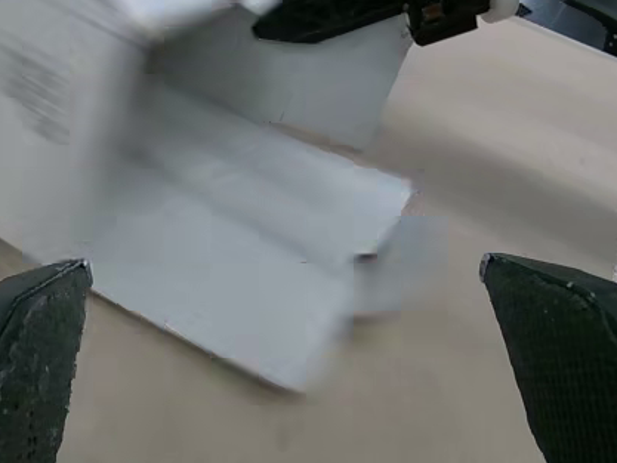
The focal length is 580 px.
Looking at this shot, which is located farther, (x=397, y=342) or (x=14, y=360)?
(x=397, y=342)

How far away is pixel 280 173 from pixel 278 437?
14.0 centimetres

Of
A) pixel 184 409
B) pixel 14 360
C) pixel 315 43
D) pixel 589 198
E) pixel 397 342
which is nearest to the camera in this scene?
pixel 14 360

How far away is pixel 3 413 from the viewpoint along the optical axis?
63 millimetres

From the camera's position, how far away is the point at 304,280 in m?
0.22

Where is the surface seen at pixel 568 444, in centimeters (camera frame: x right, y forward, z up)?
(3.4, 7.9, -2.8)

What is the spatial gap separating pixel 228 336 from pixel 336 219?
90 mm

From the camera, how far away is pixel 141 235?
8.50 inches

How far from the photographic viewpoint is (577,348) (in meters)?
0.08

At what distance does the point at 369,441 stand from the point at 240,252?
0.09 meters

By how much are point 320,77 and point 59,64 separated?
0.15m

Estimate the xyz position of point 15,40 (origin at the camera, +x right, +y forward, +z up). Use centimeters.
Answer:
(-8.6, 16.4, 5.6)

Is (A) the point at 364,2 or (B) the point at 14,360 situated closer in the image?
(B) the point at 14,360

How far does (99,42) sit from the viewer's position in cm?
16.0

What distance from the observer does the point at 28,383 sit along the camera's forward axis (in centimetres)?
7.0

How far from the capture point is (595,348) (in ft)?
0.24

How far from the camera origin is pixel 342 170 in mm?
296

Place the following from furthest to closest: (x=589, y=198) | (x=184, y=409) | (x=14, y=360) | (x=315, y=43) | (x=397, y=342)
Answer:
(x=589, y=198)
(x=315, y=43)
(x=397, y=342)
(x=184, y=409)
(x=14, y=360)

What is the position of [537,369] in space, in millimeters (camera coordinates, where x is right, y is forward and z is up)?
(33, 87, -20)

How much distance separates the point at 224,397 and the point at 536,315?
0.11 meters

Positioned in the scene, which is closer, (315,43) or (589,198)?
(315,43)

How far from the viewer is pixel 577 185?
36.7 centimetres

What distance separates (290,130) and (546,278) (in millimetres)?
238
